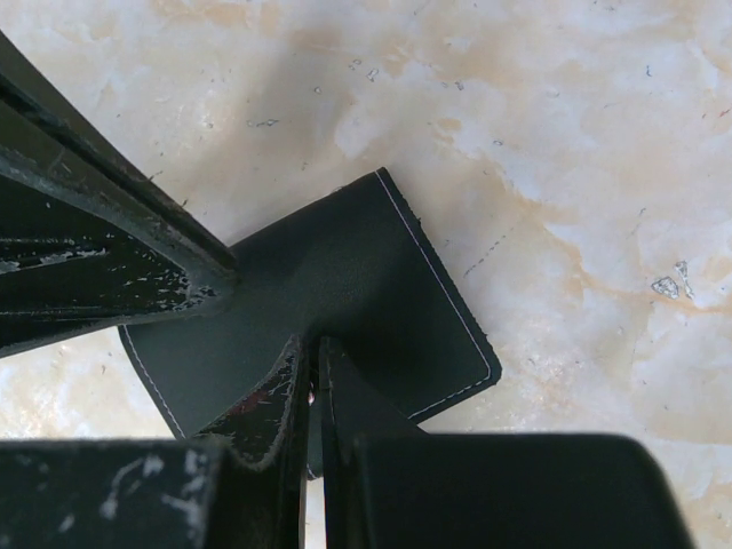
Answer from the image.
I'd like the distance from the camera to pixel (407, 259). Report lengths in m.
0.157 m
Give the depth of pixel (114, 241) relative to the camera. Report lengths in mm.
96 mm
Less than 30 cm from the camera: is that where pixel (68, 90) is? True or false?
True
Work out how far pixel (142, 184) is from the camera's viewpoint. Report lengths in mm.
100 mm
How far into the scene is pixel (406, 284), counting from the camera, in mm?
157 mm
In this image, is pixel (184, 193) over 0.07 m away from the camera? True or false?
True
